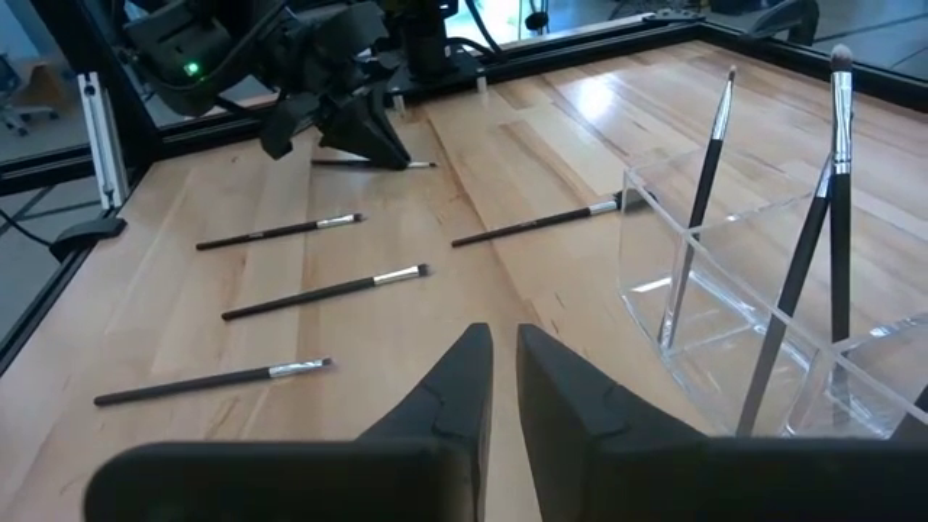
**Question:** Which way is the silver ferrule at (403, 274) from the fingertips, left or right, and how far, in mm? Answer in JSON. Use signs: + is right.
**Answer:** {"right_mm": -49}

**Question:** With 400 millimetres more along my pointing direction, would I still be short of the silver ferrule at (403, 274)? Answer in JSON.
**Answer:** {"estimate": false}

